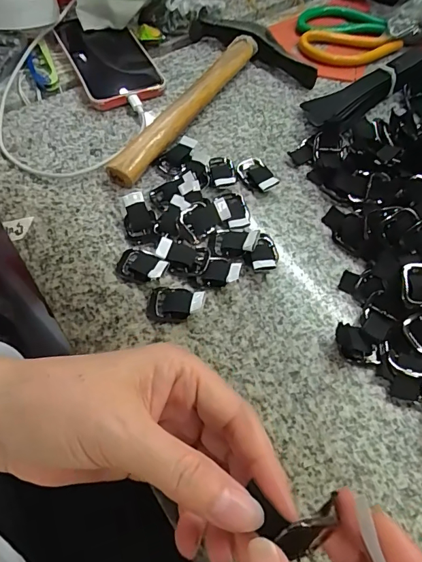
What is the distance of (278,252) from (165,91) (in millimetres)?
213

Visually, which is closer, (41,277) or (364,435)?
(364,435)

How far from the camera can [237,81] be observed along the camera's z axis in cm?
42.7

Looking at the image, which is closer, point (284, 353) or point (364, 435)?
point (364, 435)

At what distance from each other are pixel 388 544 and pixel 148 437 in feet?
0.315

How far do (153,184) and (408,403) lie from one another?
0.811 feet

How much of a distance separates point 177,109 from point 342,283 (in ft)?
0.680

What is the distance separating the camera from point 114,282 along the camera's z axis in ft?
1.003

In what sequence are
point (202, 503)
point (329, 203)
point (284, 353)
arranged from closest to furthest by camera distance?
point (202, 503), point (284, 353), point (329, 203)

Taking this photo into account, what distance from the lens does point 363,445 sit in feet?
0.822

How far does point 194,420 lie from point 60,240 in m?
0.188

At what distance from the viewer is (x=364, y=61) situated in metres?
0.450

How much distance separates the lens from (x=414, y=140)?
0.359 meters

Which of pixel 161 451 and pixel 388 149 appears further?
pixel 388 149

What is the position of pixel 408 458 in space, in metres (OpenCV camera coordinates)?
(0.113, 0.102, 0.247)

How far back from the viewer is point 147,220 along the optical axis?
0.330 metres

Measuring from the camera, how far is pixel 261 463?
0.177 m

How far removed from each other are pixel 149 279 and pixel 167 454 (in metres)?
0.154

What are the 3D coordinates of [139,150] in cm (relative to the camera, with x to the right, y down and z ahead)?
(-5.8, -10.6, 35.1)

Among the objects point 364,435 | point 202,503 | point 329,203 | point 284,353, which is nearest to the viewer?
point 202,503

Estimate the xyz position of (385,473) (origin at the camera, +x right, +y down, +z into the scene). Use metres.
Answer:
(0.098, 0.109, 0.243)

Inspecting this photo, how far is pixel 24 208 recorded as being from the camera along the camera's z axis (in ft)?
1.126

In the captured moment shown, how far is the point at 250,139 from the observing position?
0.387m
